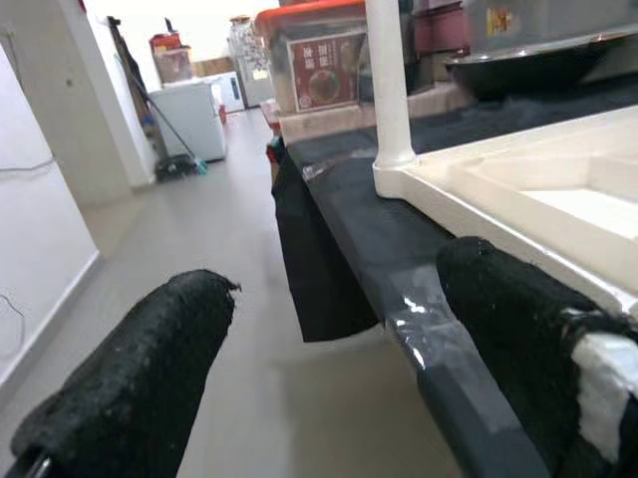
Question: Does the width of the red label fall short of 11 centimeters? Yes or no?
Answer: No.

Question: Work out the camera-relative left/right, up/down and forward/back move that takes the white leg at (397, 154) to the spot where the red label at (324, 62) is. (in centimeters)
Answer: left 8.2; up 41.1; forward 71.0

